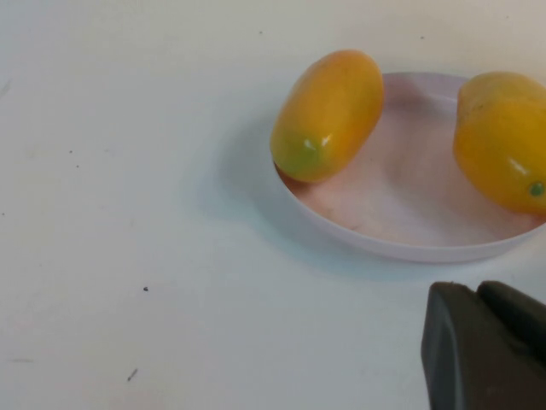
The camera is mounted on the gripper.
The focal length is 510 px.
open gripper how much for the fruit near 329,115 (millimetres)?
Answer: 53 mm
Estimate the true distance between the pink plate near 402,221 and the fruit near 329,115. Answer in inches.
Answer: 2.9 in
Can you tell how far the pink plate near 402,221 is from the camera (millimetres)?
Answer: 295 mm
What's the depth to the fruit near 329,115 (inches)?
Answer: 11.4 in
